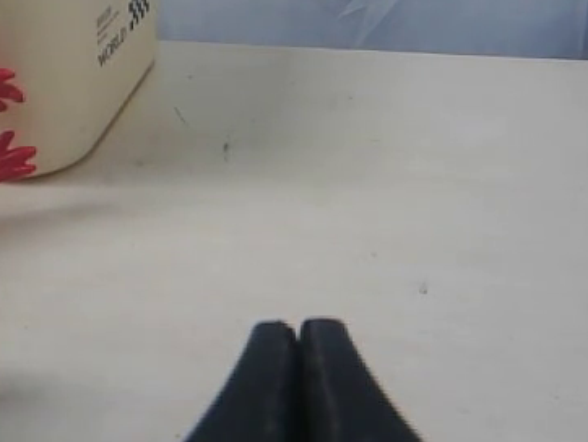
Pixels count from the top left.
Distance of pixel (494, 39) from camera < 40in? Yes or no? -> yes
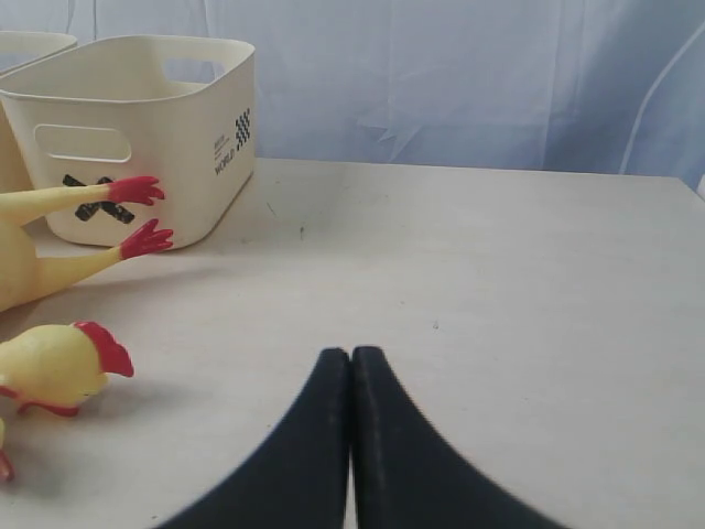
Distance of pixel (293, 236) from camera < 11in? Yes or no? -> no
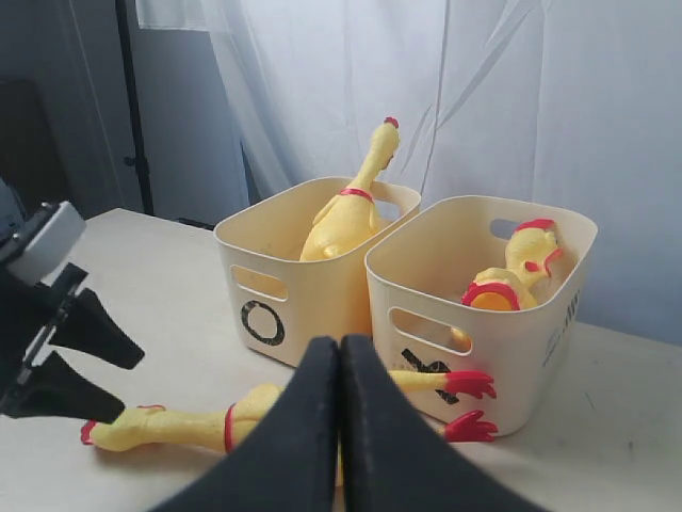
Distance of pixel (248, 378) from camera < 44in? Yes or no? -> yes
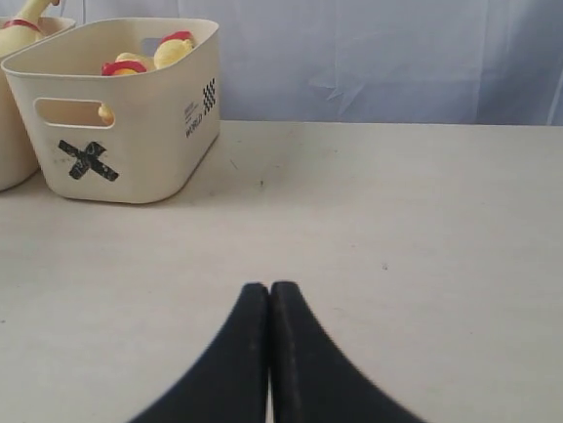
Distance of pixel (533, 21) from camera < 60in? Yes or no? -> yes
